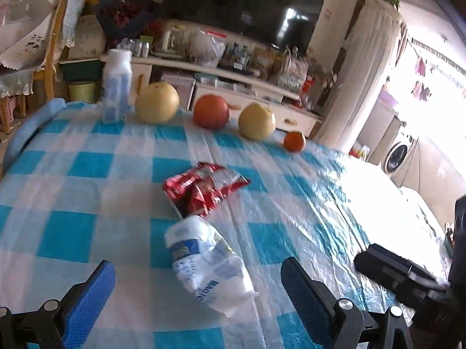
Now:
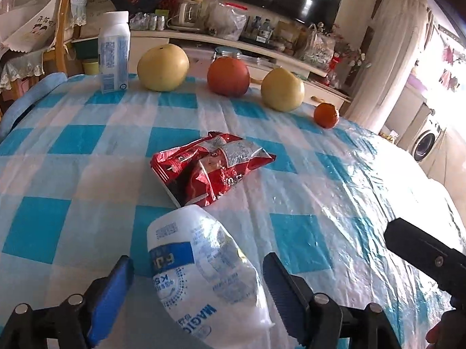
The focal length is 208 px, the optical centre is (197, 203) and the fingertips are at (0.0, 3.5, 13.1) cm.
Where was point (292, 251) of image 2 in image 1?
[266, 249]
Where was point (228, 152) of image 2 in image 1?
[216, 178]
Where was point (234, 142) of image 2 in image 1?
[219, 171]
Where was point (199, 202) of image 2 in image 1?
[199, 214]
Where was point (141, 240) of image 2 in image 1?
[158, 242]
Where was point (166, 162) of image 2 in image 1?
[174, 186]
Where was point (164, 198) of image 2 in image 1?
[171, 213]
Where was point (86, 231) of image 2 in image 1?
[112, 238]
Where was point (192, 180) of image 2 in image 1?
[192, 199]
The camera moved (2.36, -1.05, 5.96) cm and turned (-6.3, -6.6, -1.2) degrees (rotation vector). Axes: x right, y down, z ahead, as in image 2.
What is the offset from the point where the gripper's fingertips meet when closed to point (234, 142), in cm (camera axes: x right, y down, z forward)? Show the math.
Same point in image 1: (219, 171)
Lens distortion: small
Corrected for the turn = (219, 171) rotated by (6.3, 6.6, 1.2) degrees = (245, 147)
Parallax in x = 245 - 234 = 11 px
Pixels from centre = 245 - 197 = 48 px
Depth = (focal length * move right - pixels from centre * move ahead) / parallax = (208 * 2.36 - 48 * 5.96) / 11 = (490.88 - 286.08) / 11 = 204.8 / 11 = 18.6 cm
Right of the camera ~ 3.4 cm
Down from the camera ~ -5.6 cm
Offset = (right, down, depth) - fingertips = (3.4, -5.6, 18.6) - (0.0, 3.5, 13.1) = (3.4, -9.1, 5.5) cm
Would closing now pinch that exact spot? no
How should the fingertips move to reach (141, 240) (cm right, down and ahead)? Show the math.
Same point in image 1: (158, 242)
Lens distortion: small
Corrected for the turn = (158, 242) rotated by (6.3, 6.6, 1.2) degrees = (182, 218)
Parallax in x = 182 - 141 = 41 px
Pixels from centre = 182 - 197 = -15 px
Depth = (focal length * move right - pixels from centre * move ahead) / parallax = (208 * 2.36 - (-15) * 5.96) / 41 = (490.88 - (-89.4)) / 41 = 580.28 / 41 = 14.2 cm
Right of the camera = (x - centre x) * depth / focal length = (141 - 197) * 14.2 / 208 = -3.8 cm
Down from the camera = (y - centre y) * depth / focal length = (240 - 203) * 14.2 / 208 = 2.5 cm
Offset = (right, down, depth) - fingertips = (-3.8, 2.5, 14.2) - (0.0, 3.5, 13.1) = (-3.8, -1.0, 1.1) cm
Would closing now pinch that exact spot? maybe
